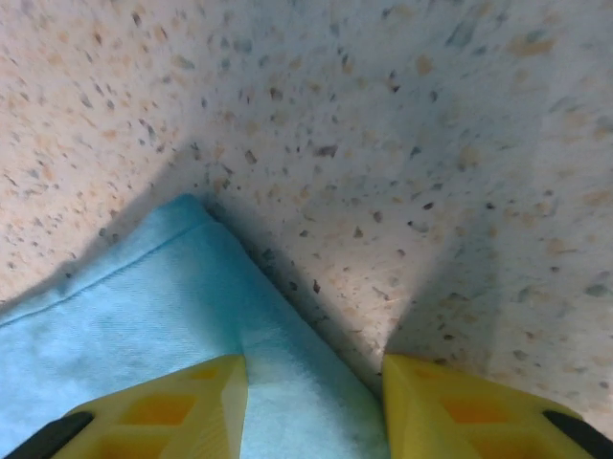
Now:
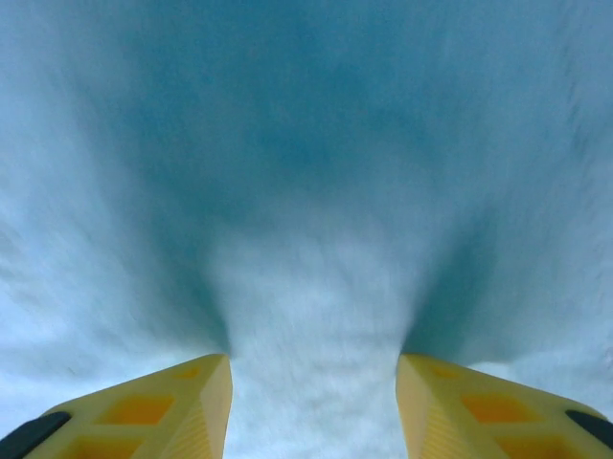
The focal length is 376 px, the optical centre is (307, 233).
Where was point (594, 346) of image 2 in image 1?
out of view
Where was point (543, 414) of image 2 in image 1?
on the gripper
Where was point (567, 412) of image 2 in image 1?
on the gripper
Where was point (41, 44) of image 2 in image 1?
out of view
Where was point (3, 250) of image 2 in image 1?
out of view
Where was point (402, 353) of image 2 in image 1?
moved
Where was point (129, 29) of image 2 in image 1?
out of view
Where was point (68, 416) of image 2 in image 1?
on the gripper
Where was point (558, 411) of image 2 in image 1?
on the gripper
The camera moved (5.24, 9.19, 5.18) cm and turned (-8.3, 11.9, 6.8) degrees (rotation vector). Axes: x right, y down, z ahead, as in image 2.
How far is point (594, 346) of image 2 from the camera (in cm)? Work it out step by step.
In image 1: out of view, so can't triangulate
Depth ≈ 8.8 cm
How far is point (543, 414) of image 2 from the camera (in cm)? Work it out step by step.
In image 1: it moves with the camera, so can't triangulate
Depth ≈ 6.1 cm
